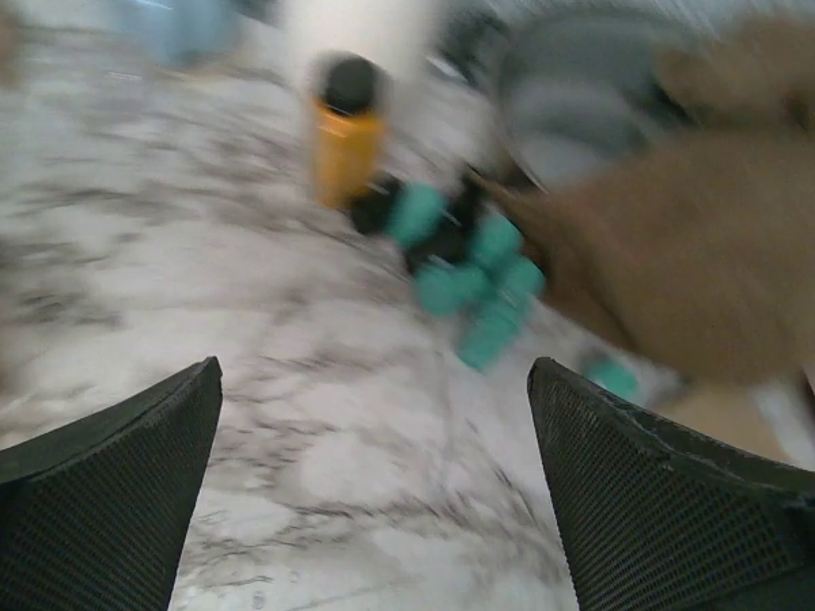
* **the brown cloth located at (677, 254) depth estimate:** 32.2 cm
* **the brown cloth located at (677, 254) sideways correction:** 18.4 cm to the right
